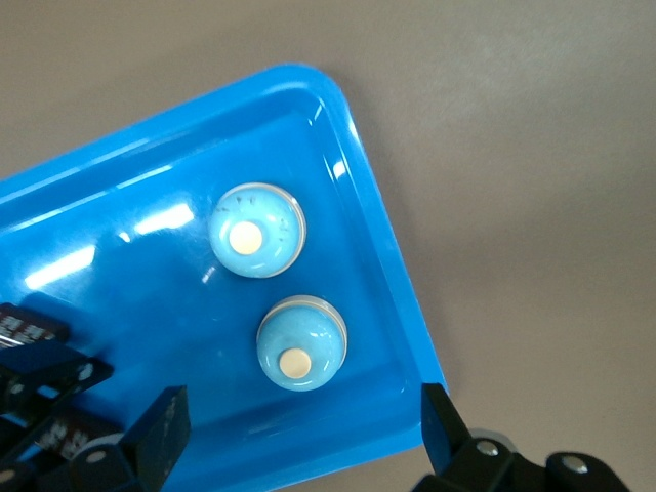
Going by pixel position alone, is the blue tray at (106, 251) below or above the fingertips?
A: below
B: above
B
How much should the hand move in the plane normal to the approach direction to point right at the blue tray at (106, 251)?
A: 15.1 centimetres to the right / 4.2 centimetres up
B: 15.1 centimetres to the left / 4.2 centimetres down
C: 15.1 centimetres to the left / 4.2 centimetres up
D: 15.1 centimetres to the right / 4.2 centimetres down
C
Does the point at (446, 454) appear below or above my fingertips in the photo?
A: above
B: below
B
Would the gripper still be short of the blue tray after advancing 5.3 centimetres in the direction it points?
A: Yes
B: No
A
